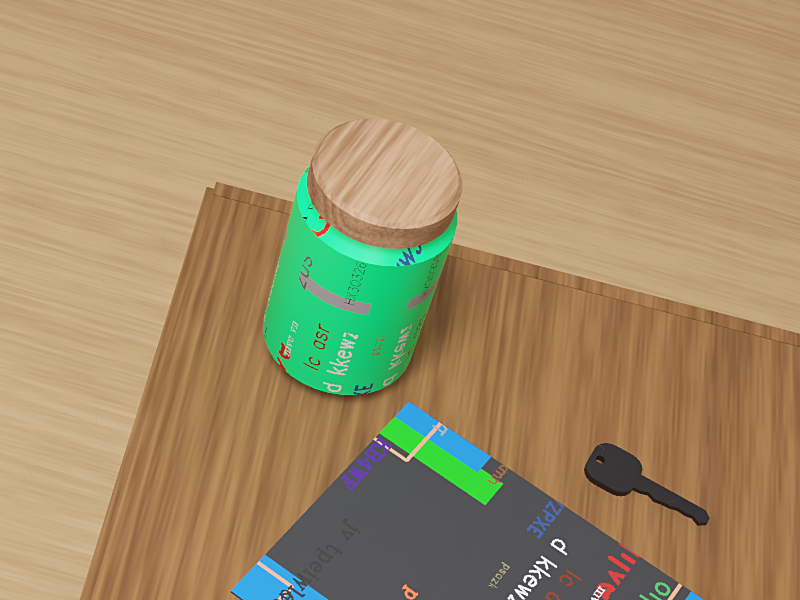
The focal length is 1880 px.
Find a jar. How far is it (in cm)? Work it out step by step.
Position in the image: (362, 256)
Edge pixels: (316, 388), (404, 124)
Size in the image = √((404 - 316)² + (388 - 124)²) = 278 px
Real size ≈ 11.5 cm
Depth = focal length · real size / size in the image = 1880 · 11.5 / 278 = 77.8 cm
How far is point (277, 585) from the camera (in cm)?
68.6
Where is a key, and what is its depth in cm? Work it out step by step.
Position in the image: (628, 478)
Edge pixels: (590, 456), (707, 522)
Size in the image = √((707 - 590)² + (522 - 456)²) = 134 px
Real size ≈ 5.4 cm
Depth = focal length · real size / size in the image = 1880 · 5.4 / 134 = 75.8 cm
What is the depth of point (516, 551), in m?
0.720
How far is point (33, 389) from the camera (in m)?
1.132
